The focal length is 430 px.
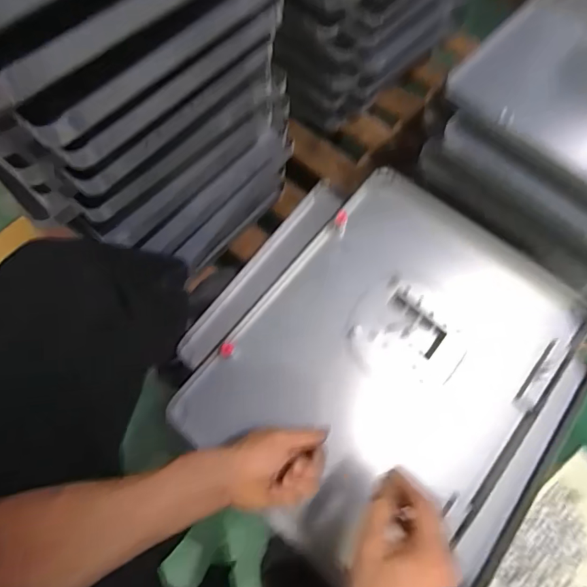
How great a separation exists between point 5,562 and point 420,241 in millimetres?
559

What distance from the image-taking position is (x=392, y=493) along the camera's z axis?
0.405 m

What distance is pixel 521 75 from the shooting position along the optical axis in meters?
0.738

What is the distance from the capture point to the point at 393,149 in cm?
103.0

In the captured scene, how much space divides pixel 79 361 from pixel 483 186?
61.5cm

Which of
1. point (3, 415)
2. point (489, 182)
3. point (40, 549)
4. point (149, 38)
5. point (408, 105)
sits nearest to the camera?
point (40, 549)

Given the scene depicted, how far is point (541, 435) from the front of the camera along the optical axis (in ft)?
1.891

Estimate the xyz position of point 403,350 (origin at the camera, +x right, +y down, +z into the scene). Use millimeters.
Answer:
(149, 74, 604)

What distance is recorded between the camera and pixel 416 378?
59.0cm

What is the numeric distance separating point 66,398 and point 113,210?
250 mm

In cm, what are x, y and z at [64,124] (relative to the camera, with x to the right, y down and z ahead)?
(-21.3, -15.8, 38.1)

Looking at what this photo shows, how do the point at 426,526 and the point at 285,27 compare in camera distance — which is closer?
the point at 426,526

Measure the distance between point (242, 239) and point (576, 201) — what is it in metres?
0.576

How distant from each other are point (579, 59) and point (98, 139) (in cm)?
82.7

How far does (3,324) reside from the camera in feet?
1.378

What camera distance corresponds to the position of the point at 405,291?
616 millimetres

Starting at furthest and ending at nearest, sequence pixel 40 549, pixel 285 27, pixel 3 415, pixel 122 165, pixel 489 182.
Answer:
pixel 285 27 → pixel 489 182 → pixel 122 165 → pixel 3 415 → pixel 40 549

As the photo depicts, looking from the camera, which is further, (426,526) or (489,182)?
(489,182)

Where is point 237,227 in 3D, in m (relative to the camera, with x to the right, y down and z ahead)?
(-0.117, -0.139, 0.878)

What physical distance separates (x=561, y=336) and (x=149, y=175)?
1.944 feet

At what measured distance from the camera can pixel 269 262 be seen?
0.673 m

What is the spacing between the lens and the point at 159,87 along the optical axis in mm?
456

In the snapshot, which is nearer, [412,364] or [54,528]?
[54,528]
